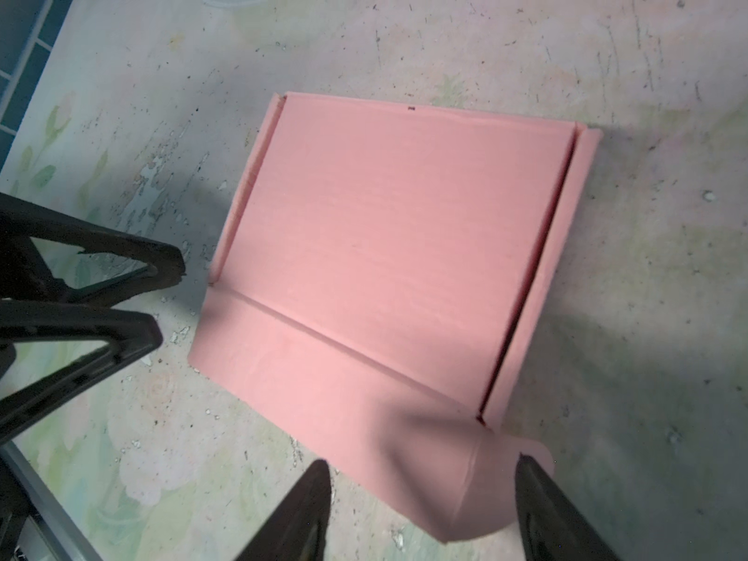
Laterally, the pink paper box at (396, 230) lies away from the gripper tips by 7 mm to the left.
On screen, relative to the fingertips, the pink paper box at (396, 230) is higher.
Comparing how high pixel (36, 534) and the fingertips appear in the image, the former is lower.
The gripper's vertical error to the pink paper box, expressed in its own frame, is 51 mm up.
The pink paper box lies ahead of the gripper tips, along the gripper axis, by 62 mm.
